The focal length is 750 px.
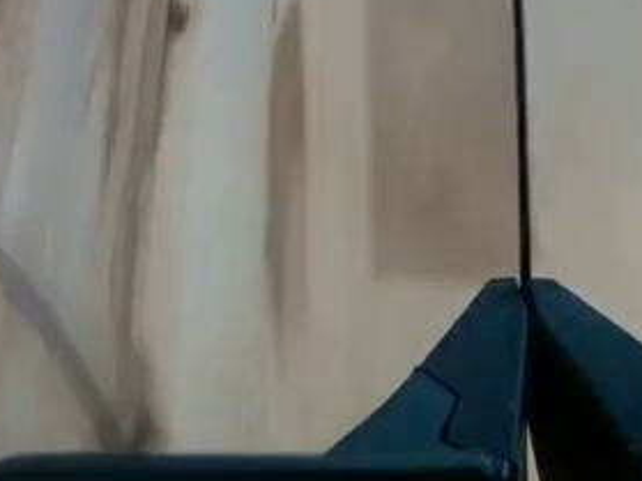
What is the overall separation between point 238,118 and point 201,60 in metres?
0.020

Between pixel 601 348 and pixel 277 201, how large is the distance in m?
0.124

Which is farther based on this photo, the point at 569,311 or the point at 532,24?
the point at 532,24

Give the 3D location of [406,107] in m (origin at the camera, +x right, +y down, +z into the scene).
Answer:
(0.024, -0.037, 0.206)

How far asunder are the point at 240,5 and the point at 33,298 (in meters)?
0.094

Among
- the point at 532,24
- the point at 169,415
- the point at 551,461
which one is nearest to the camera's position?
the point at 551,461

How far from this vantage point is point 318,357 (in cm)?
18.1

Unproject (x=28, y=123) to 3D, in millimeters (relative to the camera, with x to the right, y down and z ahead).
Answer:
(-70, -29, 195)

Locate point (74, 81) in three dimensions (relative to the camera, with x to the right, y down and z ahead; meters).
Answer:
(-0.061, -0.041, 0.200)

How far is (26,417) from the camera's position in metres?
0.173

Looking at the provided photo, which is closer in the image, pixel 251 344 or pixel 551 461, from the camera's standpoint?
pixel 551 461

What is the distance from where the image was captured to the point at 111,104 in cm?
19.9

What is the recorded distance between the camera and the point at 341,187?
197 mm

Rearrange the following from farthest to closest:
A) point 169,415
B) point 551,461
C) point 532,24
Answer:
1. point 532,24
2. point 169,415
3. point 551,461

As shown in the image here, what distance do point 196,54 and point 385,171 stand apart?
60 millimetres

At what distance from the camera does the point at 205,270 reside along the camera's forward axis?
7.34 inches

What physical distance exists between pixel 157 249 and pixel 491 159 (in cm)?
9.0

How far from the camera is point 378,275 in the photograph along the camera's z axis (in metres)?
0.189

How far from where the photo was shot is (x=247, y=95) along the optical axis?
0.666 feet

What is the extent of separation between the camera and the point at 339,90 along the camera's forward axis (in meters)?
0.206

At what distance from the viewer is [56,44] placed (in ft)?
0.667

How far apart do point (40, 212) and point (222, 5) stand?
7.4 cm
